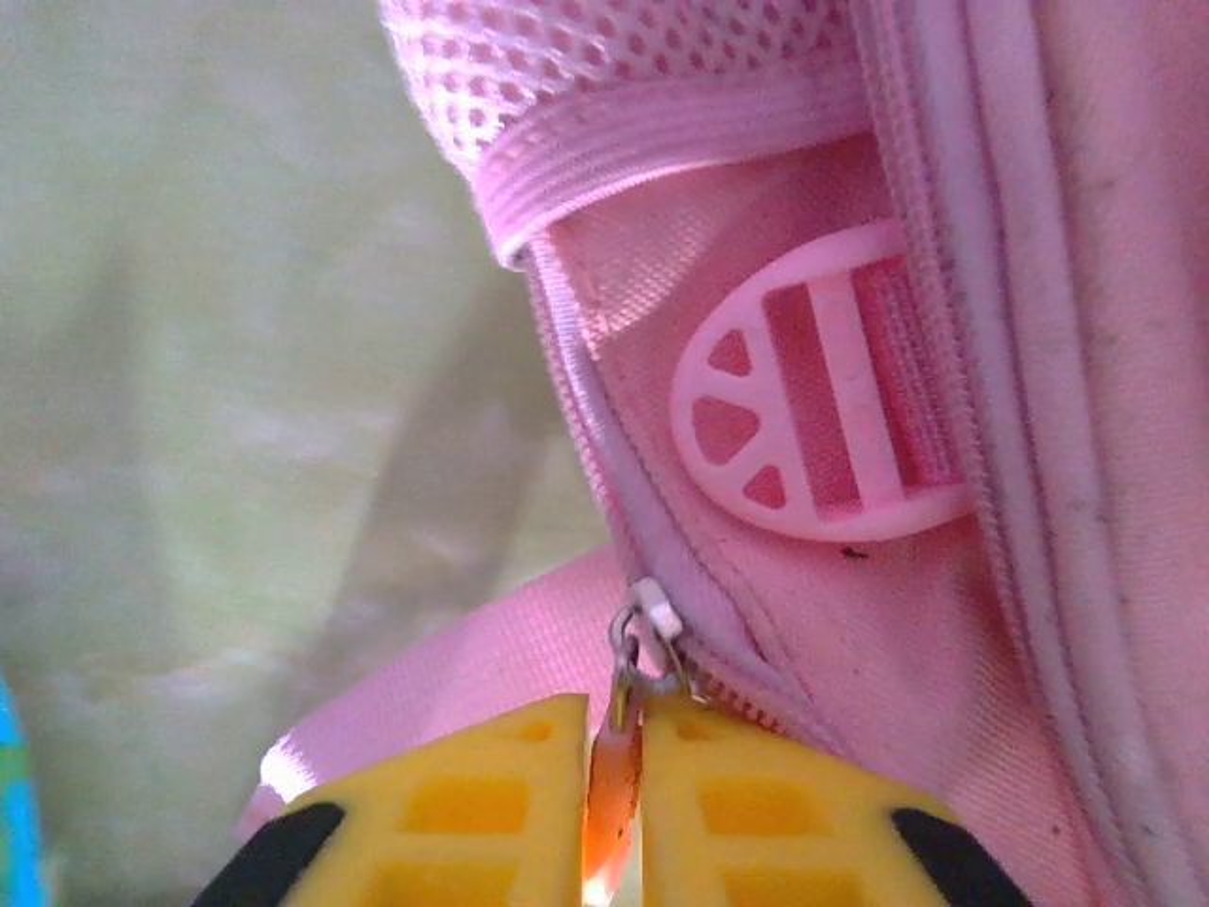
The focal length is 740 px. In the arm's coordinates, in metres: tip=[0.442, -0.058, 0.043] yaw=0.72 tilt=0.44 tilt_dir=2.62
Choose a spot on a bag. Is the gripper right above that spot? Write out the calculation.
Bag: pixel (862, 259)
Spot straight below the gripper: (637, 623)
Offset right in the picture ≈ 0.029 m
Offset up in the picture ≈ 0.053 m
Picture right, in the arm's axes = (cos(yaw), sin(yaw)) = (cos(0.72), sin(0.72)) = (0.752, 0.659)
Picture up, in the arm's axes = (-sin(yaw), cos(yaw)) = (-0.659, 0.752)
Move = offset right * picture right + offset up * picture up = 0.029 * (0.752, 0.659) + 0.053 * (-0.659, 0.752) = (-0.013, 0.059) m
New position = tip + move = (0.442, -0.058) + (-0.013, 0.059) = (0.429, 0.001) m
Distance to move = sqrt((-0.013)^2 + 0.059^2) = 0.060 m
Lined up (within 0.02 m)? 0.060 >= 0.02, so no
